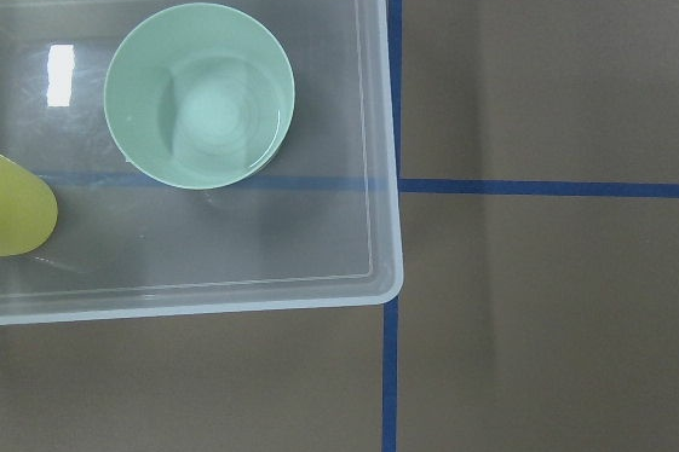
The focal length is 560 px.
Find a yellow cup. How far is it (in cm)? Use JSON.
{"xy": [28, 201], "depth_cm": 35.2}
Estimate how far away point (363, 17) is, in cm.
40.6
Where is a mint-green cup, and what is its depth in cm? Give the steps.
Location: (200, 91)
Opposite edges: (157, 179), (241, 12)
Size in pixels = √((241 - 157)² + (179 - 12)²) = 187 px
True size ≈ 12.0 cm
Distance from the camera = focal length × true size / size in pixels = 560 × 12.0 / 187 = 35.9 cm
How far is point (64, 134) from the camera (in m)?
0.40
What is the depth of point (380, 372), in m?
0.39
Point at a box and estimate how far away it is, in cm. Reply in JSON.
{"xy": [305, 233], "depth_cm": 39.4}
